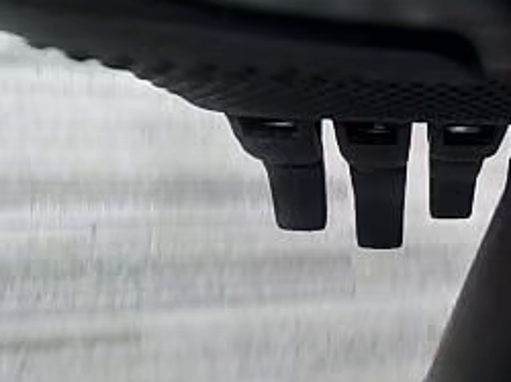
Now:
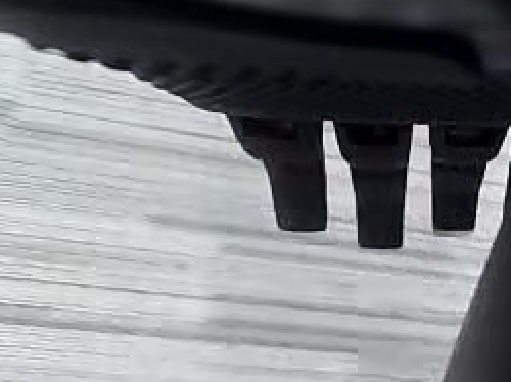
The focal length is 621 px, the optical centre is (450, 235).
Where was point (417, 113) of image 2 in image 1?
on the gripper
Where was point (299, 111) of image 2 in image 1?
on the gripper
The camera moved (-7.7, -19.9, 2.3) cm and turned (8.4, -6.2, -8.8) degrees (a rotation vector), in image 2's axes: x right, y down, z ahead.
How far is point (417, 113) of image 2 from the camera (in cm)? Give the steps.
In image 1: it moves with the camera, so can't triangulate
Depth ≈ 8.1 cm
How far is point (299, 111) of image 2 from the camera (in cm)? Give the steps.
In image 1: it moves with the camera, so can't triangulate
Depth ≈ 8.2 cm
